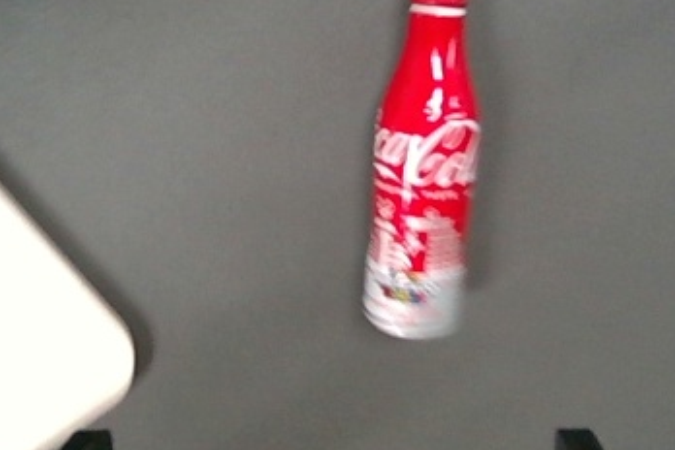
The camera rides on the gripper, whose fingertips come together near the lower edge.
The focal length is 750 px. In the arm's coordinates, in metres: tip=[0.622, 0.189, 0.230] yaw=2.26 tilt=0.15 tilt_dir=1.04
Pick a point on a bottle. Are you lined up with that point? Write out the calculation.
Bottle: pixel (427, 132)
Spot straight below the gripper: (331, 161)
Error right in the image ≈ 0.045 m
Error up in the image ≈ 0.024 m
Image right, in the arm's axes = (cos(yaw), sin(yaw)) = (cos(2.26), sin(2.26)) = (-0.636, 0.772)
Image up, in the arm's axes = (-sin(yaw), cos(yaw)) = (-0.772, -0.636)
Move = error right · image right + error up · image up = 0.045 · (-0.636, 0.772) + 0.024 · (-0.772, -0.636) = (-0.047, 0.019) m
New position = tip + move = (0.622, 0.189) + (-0.047, 0.019) = (0.575, 0.208) m
Distance to move = √((-0.047)² + 0.019²) = 0.051 m
Lined up (within 0.02 m)? 0.051 ≥ 0.02, so no
